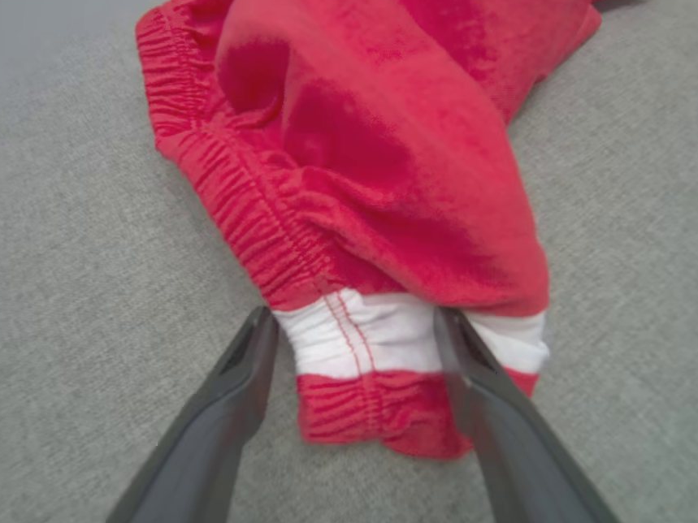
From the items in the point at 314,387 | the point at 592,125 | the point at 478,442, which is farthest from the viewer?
the point at 592,125

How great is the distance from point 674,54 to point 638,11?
4.1cm

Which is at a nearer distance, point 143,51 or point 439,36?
point 439,36

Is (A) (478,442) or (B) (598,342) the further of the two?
(B) (598,342)

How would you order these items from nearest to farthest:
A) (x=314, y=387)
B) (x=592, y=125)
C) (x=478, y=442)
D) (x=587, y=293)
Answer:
(x=478, y=442) → (x=314, y=387) → (x=587, y=293) → (x=592, y=125)

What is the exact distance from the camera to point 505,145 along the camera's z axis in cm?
9.7

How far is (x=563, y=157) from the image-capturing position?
14.5 centimetres

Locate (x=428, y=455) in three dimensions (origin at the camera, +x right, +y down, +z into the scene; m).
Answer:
(0.019, 0.047, 0.093)

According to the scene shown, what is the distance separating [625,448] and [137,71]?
9.68 inches

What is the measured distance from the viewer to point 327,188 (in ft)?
0.33

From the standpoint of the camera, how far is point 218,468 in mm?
65

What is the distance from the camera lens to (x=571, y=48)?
175 mm

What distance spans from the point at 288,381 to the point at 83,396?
0.06 m

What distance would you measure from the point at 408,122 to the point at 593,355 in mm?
81

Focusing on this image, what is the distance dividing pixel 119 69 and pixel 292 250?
0.567 ft

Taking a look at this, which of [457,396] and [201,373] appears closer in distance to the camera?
[457,396]

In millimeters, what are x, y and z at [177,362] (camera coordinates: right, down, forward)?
(-47, 28, 110)

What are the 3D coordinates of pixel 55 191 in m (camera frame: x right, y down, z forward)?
(-0.109, -0.026, 0.152)

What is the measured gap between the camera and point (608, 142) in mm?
148

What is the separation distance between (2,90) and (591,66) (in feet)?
0.94

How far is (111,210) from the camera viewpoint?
0.14m

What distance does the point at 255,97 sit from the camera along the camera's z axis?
0.404 feet

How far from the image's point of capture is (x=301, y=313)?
3.86 inches
